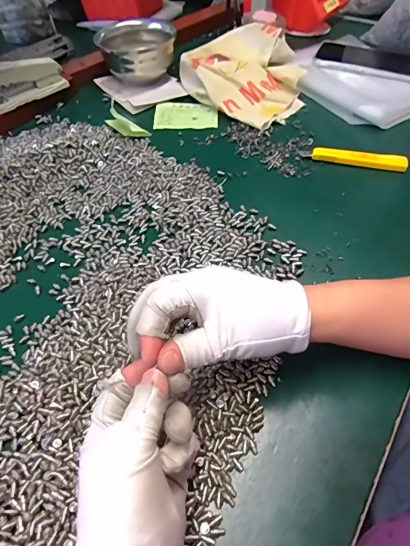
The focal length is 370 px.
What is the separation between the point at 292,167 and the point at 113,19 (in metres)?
0.56

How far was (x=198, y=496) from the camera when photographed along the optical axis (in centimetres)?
24.9

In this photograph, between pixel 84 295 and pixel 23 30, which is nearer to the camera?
pixel 84 295

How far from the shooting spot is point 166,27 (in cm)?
61.9

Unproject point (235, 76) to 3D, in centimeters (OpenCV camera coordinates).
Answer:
(4.6, -29.5, 56.4)

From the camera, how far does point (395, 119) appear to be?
514 mm

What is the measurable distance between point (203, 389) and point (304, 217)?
23.0 cm

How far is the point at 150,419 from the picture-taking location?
0.697 ft

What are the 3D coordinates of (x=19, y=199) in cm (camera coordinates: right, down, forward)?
(-22.3, -8.8, 44.4)

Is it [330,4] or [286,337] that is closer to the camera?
[286,337]

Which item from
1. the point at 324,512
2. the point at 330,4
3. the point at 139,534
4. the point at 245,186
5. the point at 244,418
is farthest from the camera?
the point at 330,4

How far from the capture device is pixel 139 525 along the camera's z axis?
182mm

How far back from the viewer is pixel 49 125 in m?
0.56

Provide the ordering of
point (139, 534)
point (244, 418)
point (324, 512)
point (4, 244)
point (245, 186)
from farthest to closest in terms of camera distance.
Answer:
point (245, 186) > point (4, 244) > point (244, 418) > point (324, 512) > point (139, 534)

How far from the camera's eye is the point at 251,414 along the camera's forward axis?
0.931ft

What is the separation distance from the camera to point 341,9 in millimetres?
788

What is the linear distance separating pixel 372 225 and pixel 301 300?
212 millimetres

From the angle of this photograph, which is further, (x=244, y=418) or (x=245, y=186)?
(x=245, y=186)

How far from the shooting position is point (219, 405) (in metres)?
0.29

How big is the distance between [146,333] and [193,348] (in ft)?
0.11

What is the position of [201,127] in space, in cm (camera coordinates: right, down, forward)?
(-0.5, -21.2, 54.4)

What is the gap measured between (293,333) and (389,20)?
2.112 ft

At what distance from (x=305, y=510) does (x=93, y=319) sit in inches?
9.09
